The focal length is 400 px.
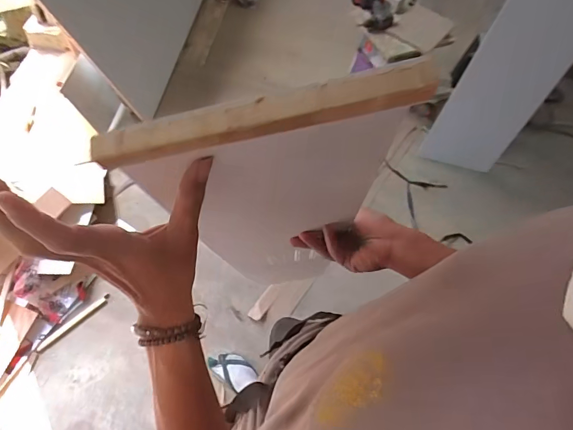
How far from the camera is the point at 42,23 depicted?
2223 millimetres

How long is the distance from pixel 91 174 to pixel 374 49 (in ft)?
4.806

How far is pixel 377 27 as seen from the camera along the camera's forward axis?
6.125 ft

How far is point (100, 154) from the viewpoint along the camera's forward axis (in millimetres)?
216

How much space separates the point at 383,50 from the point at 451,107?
0.459 meters

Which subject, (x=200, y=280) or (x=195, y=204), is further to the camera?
(x=200, y=280)

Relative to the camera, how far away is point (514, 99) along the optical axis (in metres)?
1.771

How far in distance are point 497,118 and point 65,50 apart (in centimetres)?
238.8

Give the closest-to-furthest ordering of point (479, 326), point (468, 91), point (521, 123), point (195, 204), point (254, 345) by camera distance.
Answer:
1. point (479, 326)
2. point (195, 204)
3. point (254, 345)
4. point (468, 91)
5. point (521, 123)

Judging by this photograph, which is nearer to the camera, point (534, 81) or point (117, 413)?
point (117, 413)

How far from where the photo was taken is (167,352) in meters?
0.300

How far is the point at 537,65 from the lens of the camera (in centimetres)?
165.8

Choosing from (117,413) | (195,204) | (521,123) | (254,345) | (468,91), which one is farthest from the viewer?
(521,123)

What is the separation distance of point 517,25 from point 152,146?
1.652m

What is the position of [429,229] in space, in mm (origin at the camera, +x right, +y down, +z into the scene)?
(709, 71, 2191)

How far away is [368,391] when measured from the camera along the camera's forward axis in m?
0.219

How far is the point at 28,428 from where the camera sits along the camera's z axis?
1.261 meters

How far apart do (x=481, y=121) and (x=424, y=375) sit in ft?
6.086

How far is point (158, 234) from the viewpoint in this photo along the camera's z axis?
0.283m

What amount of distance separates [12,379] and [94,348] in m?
0.304

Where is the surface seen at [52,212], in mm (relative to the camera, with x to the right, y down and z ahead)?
(-1011, -8, 1565)

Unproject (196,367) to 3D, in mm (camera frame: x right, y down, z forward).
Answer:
(-75, 123, 314)
